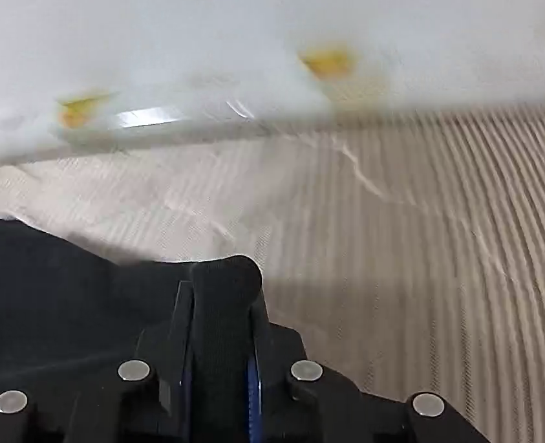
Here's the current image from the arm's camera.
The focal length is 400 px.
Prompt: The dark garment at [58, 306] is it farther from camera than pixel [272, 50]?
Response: No.

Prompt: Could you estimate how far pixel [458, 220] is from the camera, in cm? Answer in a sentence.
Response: Pixel [458, 220] lies at roughly 23.0 cm from the camera.

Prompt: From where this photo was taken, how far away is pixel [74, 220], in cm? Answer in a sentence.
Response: The z-distance from the camera to pixel [74, 220] is 29.9 cm.

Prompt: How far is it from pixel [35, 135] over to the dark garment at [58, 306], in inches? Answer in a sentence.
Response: The estimated distance from the dark garment at [58, 306] to pixel [35, 135] is 8.6 in.

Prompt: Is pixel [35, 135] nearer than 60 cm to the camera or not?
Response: Yes.

